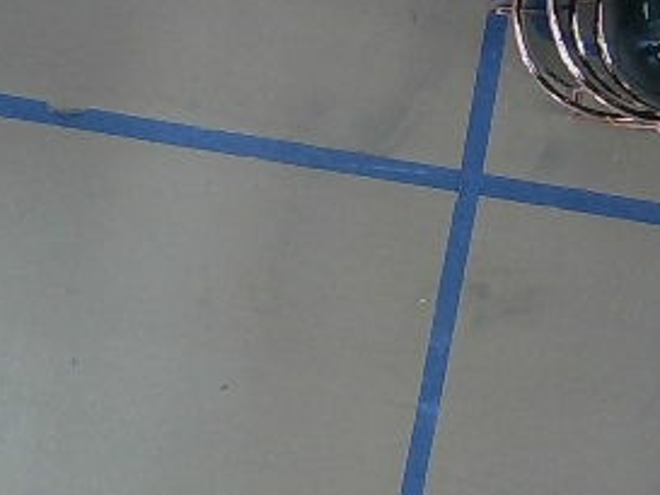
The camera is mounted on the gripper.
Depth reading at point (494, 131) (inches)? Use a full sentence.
Point (494, 131) sits 19.5 inches from the camera.
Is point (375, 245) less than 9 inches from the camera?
no
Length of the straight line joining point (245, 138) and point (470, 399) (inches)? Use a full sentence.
The straight-line distance between point (245, 138) and point (470, 399) is 6.1 inches.
